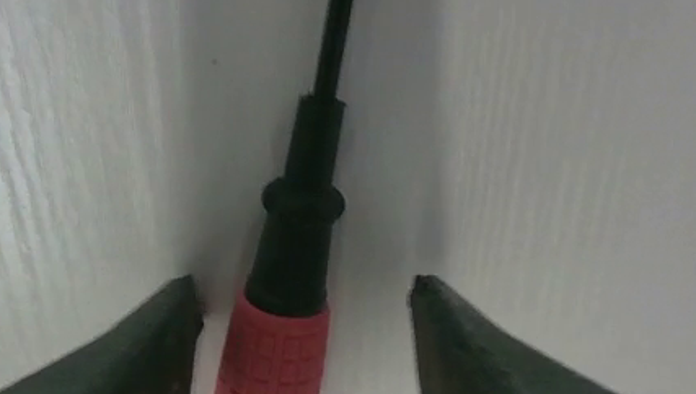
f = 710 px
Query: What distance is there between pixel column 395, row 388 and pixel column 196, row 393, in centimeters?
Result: roughly 4.8 centimeters
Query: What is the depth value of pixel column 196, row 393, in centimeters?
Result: roughly 16.2 centimeters
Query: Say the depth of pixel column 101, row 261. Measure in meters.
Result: roughly 0.143 meters
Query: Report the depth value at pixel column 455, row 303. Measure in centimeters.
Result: roughly 12.3 centimeters
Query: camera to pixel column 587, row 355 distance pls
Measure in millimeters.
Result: roughly 176 millimeters
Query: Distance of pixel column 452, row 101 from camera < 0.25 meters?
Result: yes
